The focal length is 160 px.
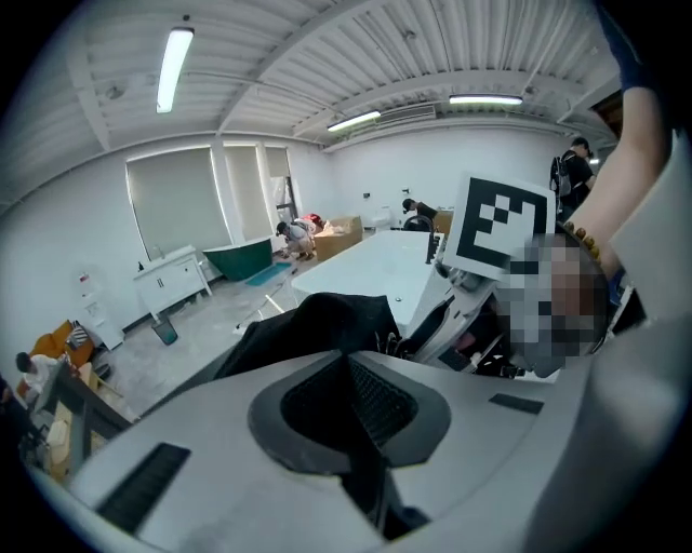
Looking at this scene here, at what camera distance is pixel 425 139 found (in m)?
2.978

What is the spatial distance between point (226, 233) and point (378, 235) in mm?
2980

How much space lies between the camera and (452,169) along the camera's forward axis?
298.5 cm

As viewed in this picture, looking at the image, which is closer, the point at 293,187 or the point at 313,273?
the point at 313,273

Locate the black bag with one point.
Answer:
(315, 331)

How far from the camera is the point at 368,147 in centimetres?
378.3

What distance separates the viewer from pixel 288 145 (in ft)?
11.140

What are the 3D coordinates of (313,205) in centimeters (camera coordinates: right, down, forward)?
(-86.2, -191.8, 442.9)

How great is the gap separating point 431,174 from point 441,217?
1266 mm

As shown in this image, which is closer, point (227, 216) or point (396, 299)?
point (396, 299)

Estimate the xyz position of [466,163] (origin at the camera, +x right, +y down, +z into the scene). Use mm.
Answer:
(2785, -2472, 2752)

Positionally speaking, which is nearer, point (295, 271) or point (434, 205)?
point (295, 271)

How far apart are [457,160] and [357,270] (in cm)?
384.8

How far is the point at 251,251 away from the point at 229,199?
1.277 meters

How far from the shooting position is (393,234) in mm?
1691

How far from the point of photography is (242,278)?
2.609 metres

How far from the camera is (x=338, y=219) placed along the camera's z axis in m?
2.951

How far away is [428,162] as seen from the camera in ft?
10.531
